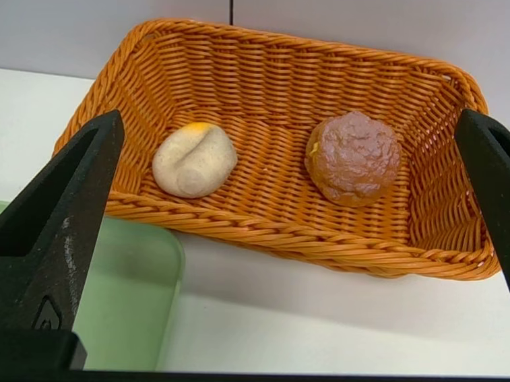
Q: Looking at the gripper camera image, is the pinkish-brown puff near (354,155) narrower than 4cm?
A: No.
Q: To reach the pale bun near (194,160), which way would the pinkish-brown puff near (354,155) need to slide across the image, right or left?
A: Left.
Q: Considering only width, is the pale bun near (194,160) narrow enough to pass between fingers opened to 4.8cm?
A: No.
